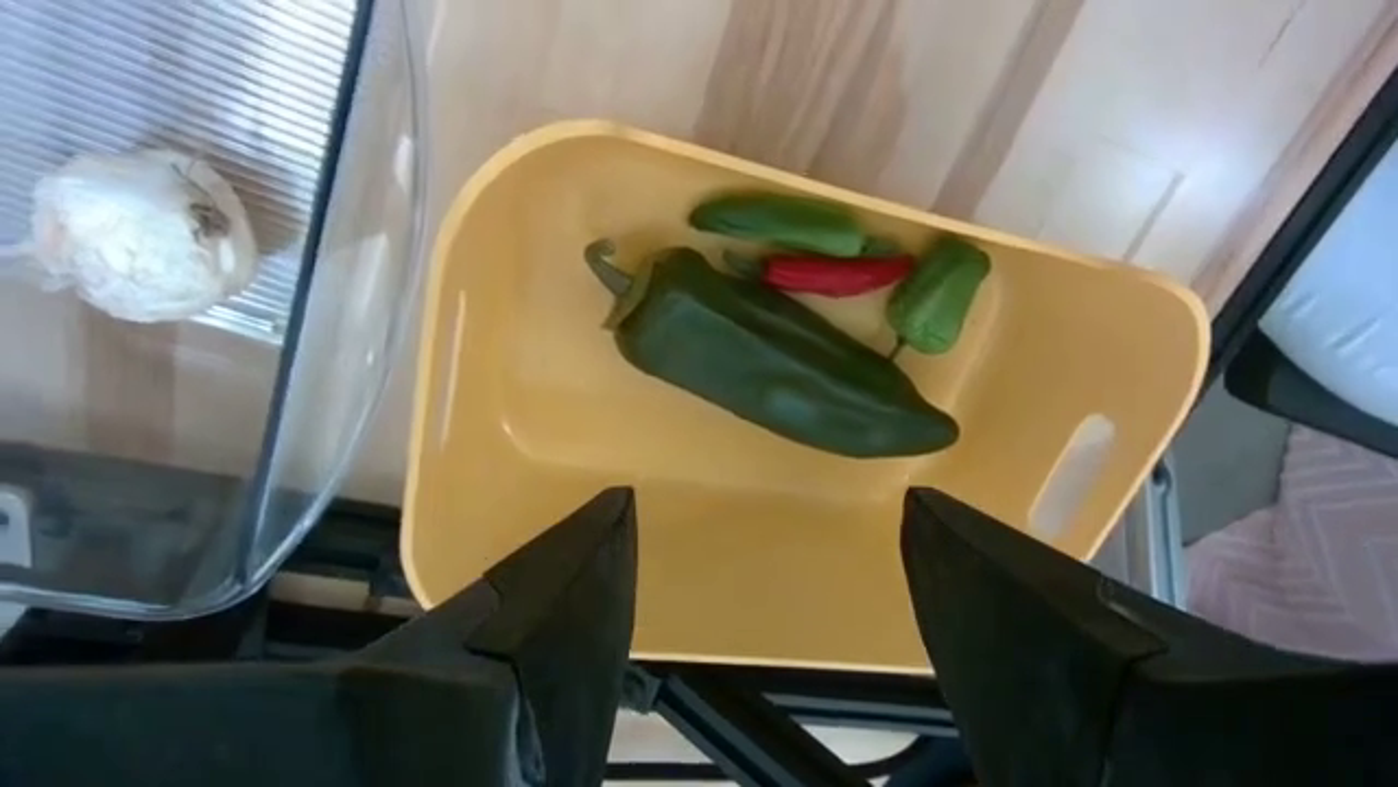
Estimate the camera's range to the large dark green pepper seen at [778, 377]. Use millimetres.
From the viewpoint of this photo, the large dark green pepper seen at [778, 377] is 223 millimetres away.
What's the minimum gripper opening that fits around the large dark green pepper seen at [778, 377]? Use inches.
The large dark green pepper seen at [778, 377] is roughly 1.7 inches across.
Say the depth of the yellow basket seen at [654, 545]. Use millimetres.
Measured from the camera, the yellow basket seen at [654, 545] is 247 millimetres away.
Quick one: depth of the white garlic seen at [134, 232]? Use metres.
The distance between the lens and the white garlic seen at [134, 232] is 0.164 metres.
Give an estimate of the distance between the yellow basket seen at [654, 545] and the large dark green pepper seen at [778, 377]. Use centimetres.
Between the yellow basket seen at [654, 545] and the large dark green pepper seen at [778, 377], the distance is 7.4 centimetres.
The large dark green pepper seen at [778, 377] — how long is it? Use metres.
The physical length of the large dark green pepper seen at [778, 377] comes to roughly 0.131 metres.
